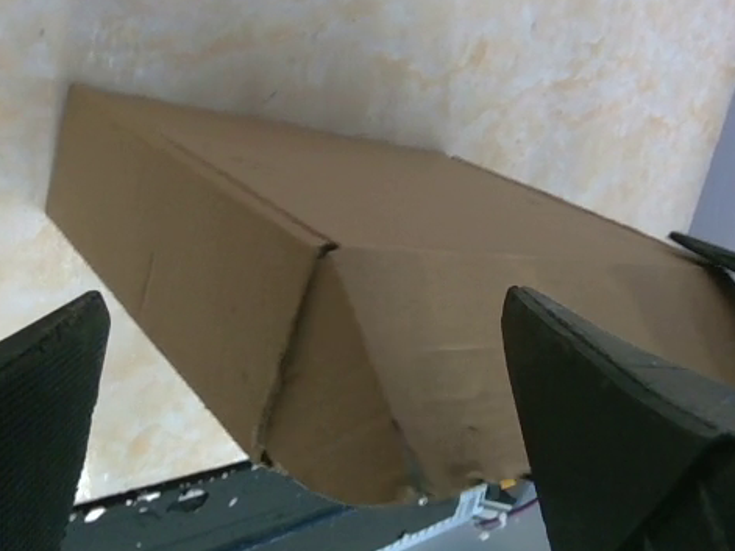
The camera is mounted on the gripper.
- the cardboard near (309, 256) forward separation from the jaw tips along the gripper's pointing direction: 0.018 m
